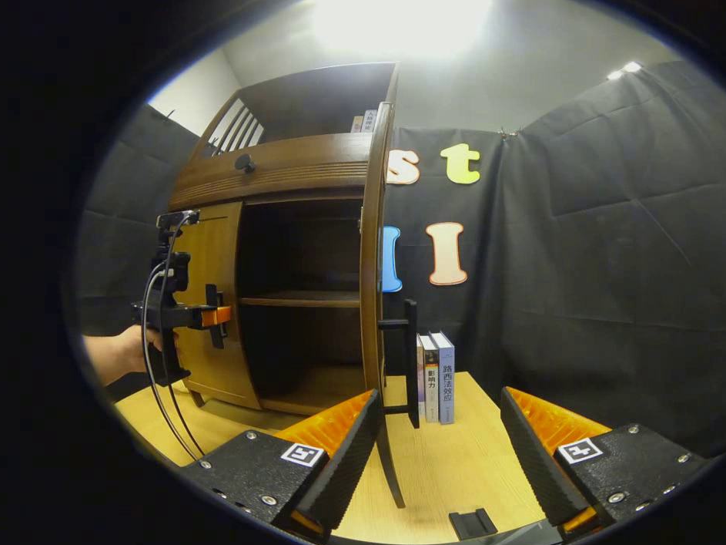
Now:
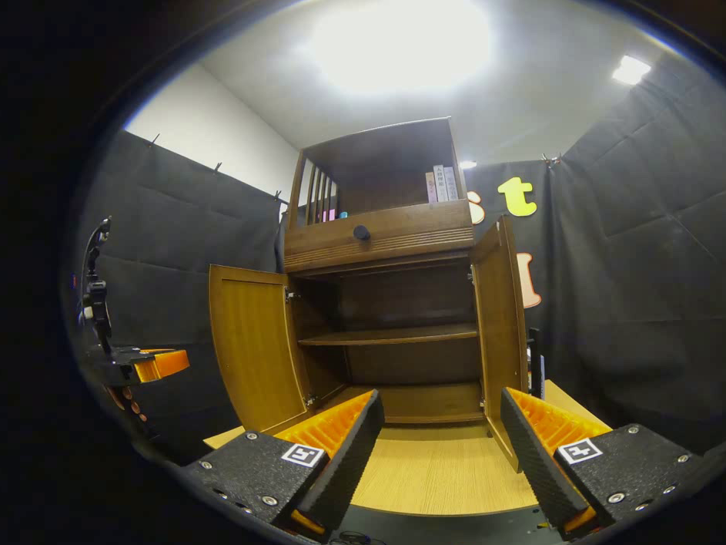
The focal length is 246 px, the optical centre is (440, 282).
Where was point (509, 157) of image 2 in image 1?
[462, 125]
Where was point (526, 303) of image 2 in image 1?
[447, 278]
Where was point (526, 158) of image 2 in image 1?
[481, 129]
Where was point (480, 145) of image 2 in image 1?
[435, 111]
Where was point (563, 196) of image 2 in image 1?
[512, 168]
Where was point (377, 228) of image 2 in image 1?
[265, 159]
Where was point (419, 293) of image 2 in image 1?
[317, 252]
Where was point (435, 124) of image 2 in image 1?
[377, 67]
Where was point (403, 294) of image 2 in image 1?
[299, 253]
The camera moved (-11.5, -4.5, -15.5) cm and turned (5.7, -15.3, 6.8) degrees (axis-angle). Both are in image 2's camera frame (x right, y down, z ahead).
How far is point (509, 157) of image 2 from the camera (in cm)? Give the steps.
Match in image 1: (462, 125)
Lens distortion: too large to triangulate
Estimated depth ≈ 141.3 cm
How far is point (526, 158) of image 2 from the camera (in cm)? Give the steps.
Match in image 1: (481, 129)
Lens distortion: too large to triangulate
Estimated depth ≈ 138.9 cm
